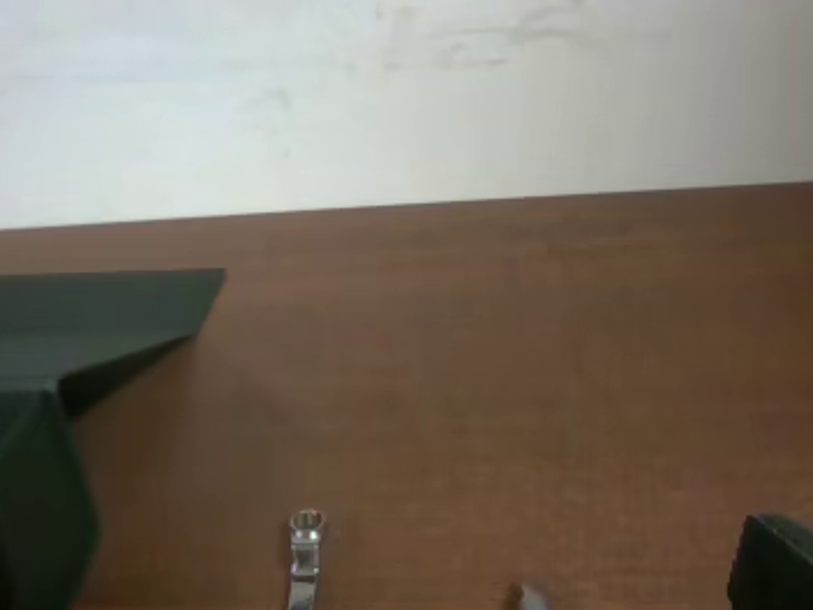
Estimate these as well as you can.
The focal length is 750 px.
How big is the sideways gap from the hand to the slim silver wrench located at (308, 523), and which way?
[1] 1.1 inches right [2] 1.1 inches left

[2]

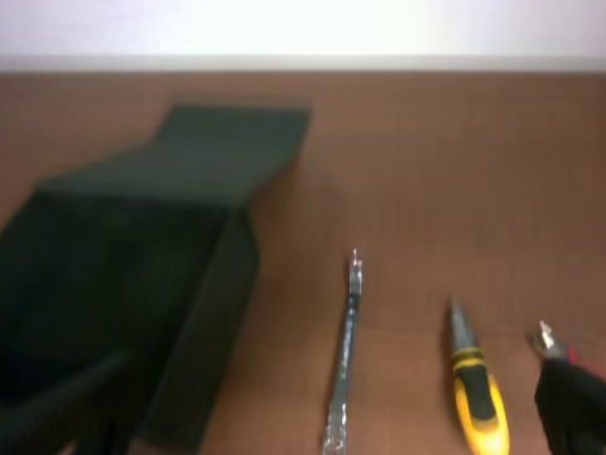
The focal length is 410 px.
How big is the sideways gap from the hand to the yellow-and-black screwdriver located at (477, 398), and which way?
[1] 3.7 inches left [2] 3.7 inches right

[2]

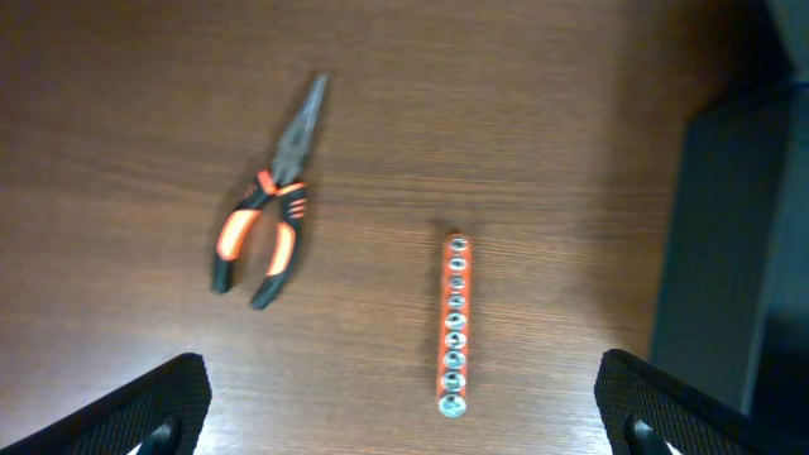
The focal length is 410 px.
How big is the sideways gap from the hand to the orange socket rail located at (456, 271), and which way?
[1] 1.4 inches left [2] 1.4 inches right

[2]

